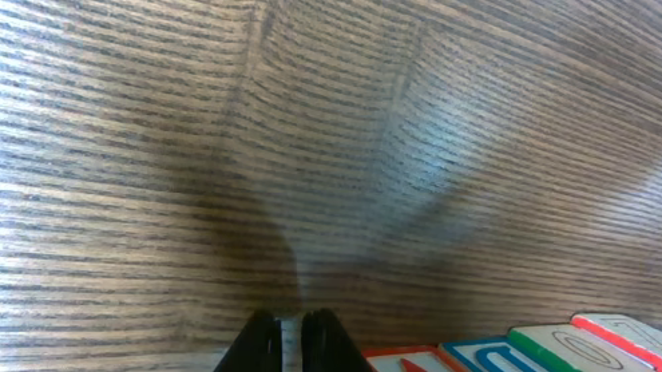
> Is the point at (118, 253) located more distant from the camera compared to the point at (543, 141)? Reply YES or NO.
NO
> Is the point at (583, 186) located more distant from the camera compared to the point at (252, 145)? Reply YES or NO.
YES
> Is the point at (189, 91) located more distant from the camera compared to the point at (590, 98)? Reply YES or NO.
NO
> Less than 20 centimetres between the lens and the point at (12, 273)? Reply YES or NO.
YES
